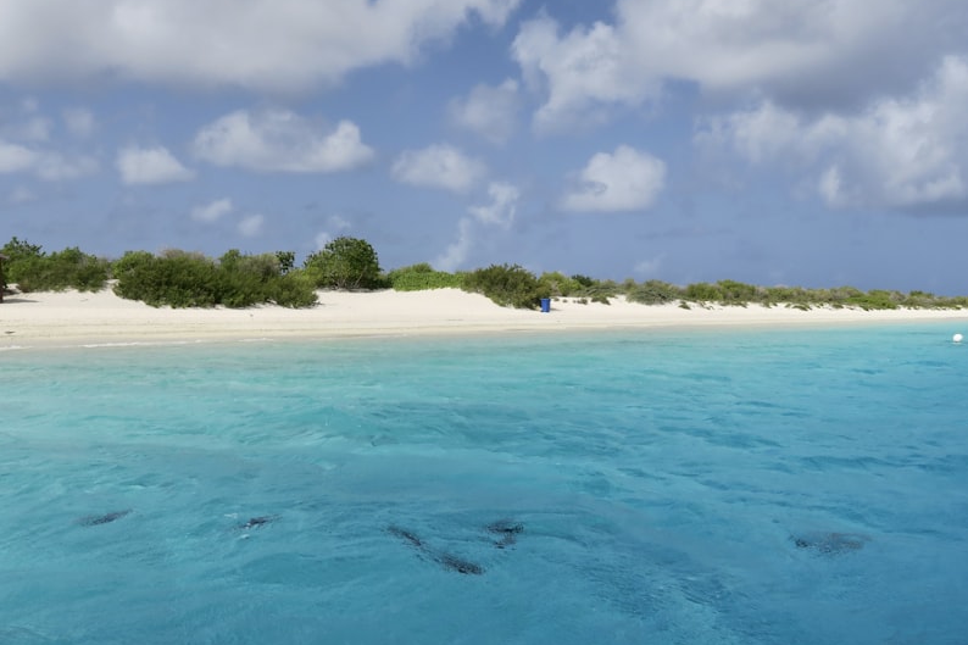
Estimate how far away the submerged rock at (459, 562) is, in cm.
533.6
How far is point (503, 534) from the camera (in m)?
6.066
